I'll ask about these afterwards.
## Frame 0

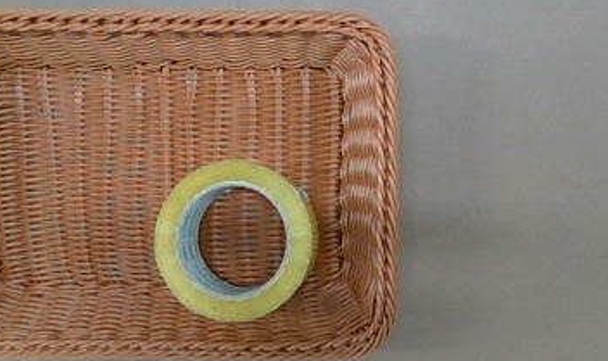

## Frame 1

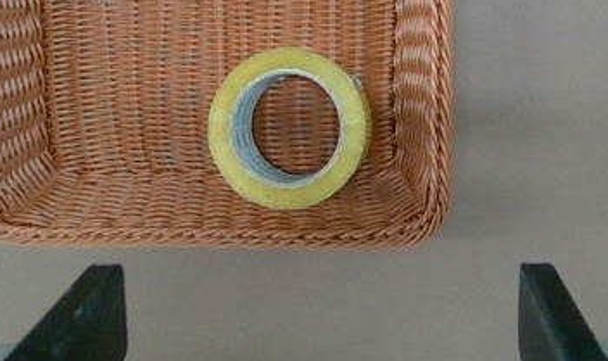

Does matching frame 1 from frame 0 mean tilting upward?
no

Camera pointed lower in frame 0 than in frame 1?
no

